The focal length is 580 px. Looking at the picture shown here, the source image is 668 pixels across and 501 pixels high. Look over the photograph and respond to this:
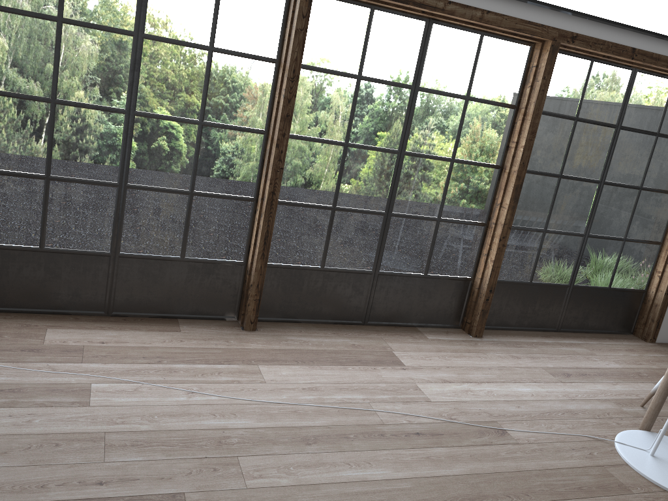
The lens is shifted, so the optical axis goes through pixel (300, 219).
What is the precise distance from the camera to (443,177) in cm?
405

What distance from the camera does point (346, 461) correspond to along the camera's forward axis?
102 inches

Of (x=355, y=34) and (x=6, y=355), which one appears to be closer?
(x=6, y=355)

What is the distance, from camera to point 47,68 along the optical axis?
313 cm

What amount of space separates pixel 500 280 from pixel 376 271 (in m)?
1.07

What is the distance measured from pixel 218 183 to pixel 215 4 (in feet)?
3.43

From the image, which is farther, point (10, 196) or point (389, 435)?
point (10, 196)

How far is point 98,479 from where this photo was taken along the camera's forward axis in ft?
7.26

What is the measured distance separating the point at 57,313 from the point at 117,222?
2.18 ft

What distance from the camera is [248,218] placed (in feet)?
12.2

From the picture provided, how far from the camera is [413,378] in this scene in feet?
11.5

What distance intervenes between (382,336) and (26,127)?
2.62m

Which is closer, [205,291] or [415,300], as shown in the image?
[205,291]

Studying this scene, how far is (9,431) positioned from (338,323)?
7.45 ft

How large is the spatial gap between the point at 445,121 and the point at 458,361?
162 centimetres

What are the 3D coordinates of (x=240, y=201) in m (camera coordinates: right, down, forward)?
(-0.38, -0.11, 3.66)

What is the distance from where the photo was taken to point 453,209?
4149 mm

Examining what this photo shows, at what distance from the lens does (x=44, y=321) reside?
3.38 meters

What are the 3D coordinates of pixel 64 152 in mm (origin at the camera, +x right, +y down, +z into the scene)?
(-1340, -378, 3271)

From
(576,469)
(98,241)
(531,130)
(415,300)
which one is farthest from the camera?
(415,300)

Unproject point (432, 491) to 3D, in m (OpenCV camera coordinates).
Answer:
(0.57, 1.18, 2.49)

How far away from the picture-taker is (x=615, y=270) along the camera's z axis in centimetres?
477

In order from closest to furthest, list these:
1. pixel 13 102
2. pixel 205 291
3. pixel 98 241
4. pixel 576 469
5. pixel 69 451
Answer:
pixel 69 451 < pixel 576 469 < pixel 13 102 < pixel 98 241 < pixel 205 291
